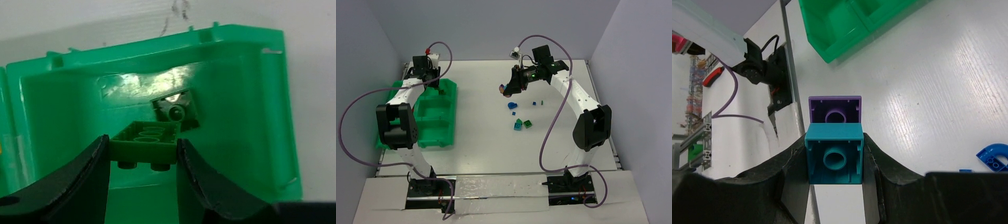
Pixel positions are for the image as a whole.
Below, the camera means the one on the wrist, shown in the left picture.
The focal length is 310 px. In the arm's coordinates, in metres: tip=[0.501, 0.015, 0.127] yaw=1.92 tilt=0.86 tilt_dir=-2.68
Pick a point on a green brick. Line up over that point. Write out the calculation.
Green brick: pixel (145, 138)
Where the gripper would land: (143, 143)
Gap right in the image ≈ 0.001 m
Gap up in the image ≈ 0.002 m
Image right, in the arm's axes = (cos(yaw), sin(yaw)) = (cos(1.92), sin(1.92)) = (-0.342, 0.940)
Image up, in the arm's axes = (-sin(yaw), cos(yaw)) = (-0.940, -0.342)
Move = gap right × image right + gap up × image up = 0.001 × (-0.342, 0.940) + 0.002 × (-0.940, -0.342) = (-0.002, 0.000) m
Target = tip + move = (0.501, 0.015) + (-0.002, 0.000) = (0.499, 0.015) m
Length of the move = √((-0.002)² + 0.000²) = 0.002 m
Already lined up (within 0.02 m)? 0.002 < 0.02, so yes
